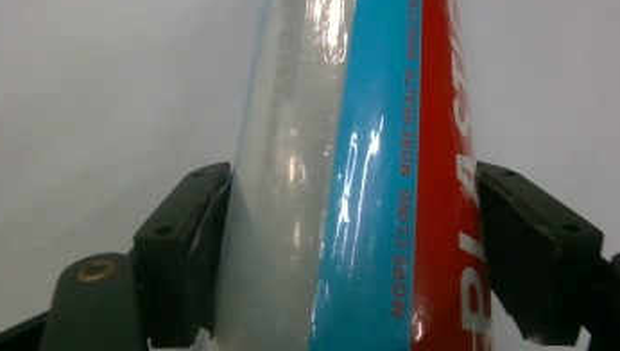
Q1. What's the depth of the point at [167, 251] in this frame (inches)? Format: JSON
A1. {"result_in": 2.6}

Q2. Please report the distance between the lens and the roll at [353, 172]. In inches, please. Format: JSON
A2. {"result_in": 2.9}

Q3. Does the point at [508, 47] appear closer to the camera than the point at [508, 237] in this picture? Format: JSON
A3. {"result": false}

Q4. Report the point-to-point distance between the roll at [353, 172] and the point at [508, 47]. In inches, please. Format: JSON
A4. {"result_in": 5.2}

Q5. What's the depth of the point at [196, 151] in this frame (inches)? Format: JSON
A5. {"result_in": 5.1}

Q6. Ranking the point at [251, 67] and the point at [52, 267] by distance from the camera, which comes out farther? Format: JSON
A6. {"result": "point at [251, 67]"}

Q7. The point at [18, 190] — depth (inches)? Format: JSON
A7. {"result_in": 4.6}

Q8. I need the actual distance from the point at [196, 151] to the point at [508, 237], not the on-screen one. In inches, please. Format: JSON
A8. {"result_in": 3.8}

